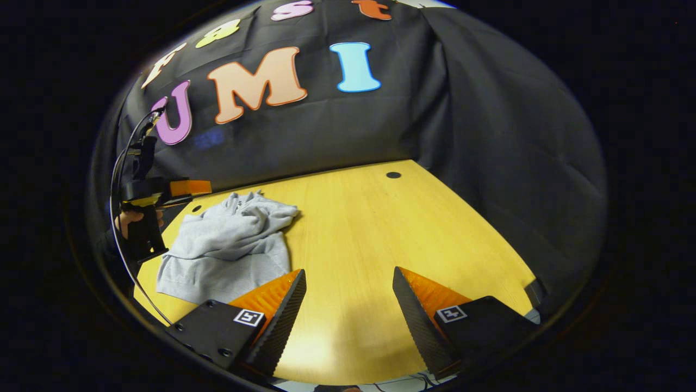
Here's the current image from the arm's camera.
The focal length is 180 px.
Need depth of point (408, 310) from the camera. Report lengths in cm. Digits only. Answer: 9
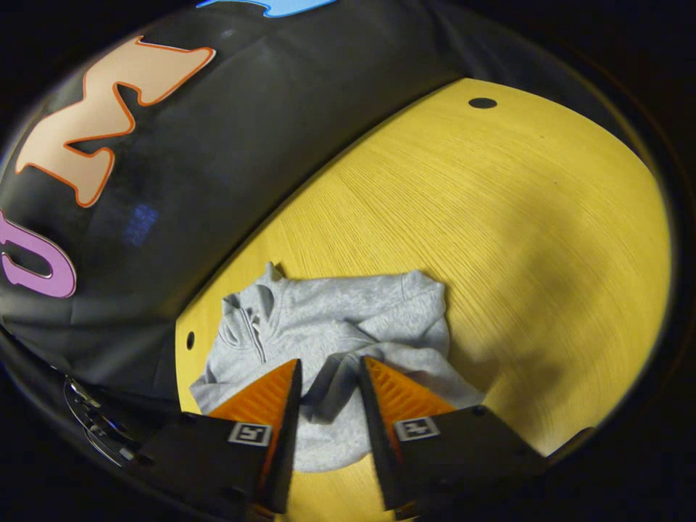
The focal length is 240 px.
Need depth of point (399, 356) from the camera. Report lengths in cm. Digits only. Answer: 16
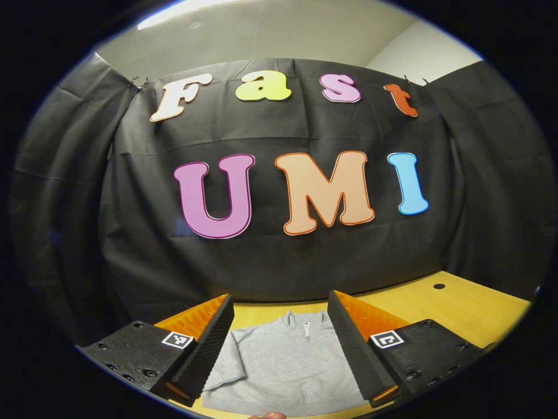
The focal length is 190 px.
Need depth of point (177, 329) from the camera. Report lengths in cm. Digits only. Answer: 7
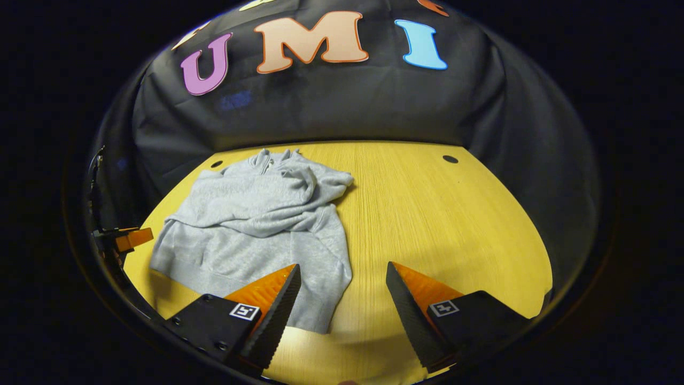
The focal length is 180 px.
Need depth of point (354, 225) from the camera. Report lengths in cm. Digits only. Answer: 29
